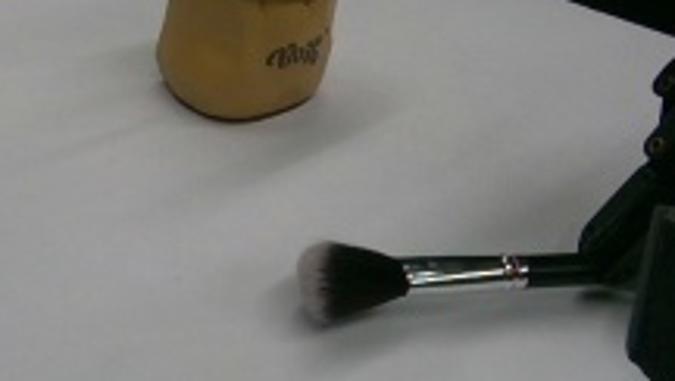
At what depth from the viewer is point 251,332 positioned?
0.706 ft

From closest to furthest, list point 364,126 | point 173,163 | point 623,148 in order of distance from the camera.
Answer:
point 173,163 → point 364,126 → point 623,148

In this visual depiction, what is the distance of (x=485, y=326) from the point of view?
24.2cm

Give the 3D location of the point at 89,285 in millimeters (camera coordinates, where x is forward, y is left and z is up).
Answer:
(214, 82, -31)

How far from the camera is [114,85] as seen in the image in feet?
1.060

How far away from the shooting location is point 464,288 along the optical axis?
0.241 m

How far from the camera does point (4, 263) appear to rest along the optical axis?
21.3cm

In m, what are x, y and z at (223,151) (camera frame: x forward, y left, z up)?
(0.296, 0.051, 0.017)

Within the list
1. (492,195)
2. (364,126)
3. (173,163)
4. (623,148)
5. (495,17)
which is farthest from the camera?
(495,17)

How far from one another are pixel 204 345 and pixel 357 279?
0.179 feet

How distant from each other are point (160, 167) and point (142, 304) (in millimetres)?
79

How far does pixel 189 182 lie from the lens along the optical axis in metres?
0.273

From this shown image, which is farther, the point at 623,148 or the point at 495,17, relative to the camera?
the point at 495,17

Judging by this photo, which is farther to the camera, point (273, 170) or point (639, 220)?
point (273, 170)

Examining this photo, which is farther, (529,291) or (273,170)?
(273,170)

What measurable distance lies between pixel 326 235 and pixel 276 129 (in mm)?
77

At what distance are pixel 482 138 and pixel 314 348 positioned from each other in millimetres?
174

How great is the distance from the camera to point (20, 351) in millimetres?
187

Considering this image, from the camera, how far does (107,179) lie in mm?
263

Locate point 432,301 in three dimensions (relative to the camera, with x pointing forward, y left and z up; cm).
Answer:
(24.7, -3.2, -3.9)

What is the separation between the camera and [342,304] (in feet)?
0.731

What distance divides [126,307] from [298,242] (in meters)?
0.072

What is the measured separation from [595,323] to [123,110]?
0.214 metres
